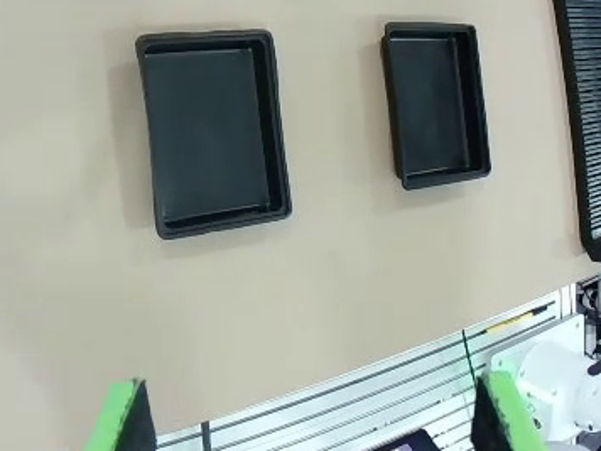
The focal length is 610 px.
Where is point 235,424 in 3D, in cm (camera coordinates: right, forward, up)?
(-8.8, 79.3, -27.0)

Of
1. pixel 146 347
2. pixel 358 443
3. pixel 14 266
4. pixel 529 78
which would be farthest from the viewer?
pixel 358 443

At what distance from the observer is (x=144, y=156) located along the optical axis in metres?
0.57

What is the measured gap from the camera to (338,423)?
0.86 m

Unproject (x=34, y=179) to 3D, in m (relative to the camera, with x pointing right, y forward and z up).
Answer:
(-0.246, 0.526, 0.040)

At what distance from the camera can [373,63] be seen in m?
0.67

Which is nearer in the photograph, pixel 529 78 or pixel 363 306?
pixel 363 306

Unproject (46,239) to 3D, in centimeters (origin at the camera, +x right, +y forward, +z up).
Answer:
(-23.8, 53.7, -1.4)

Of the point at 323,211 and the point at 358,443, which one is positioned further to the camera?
the point at 358,443

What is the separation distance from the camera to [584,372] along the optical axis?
0.91 m

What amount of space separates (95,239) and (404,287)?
0.36 meters

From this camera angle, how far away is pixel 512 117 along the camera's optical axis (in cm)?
77.7

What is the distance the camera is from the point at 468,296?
2.521ft

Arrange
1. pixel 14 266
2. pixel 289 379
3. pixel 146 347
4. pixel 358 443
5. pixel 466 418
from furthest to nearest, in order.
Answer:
pixel 466 418
pixel 358 443
pixel 289 379
pixel 146 347
pixel 14 266

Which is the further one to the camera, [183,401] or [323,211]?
[323,211]

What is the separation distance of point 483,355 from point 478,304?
0.777 feet

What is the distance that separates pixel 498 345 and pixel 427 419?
178 mm

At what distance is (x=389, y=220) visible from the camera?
2.300 ft

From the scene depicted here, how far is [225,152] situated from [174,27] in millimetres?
135

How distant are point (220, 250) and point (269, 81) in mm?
177

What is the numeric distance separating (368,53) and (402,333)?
0.34m

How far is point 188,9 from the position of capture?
0.57 metres

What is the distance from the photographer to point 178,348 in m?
0.60
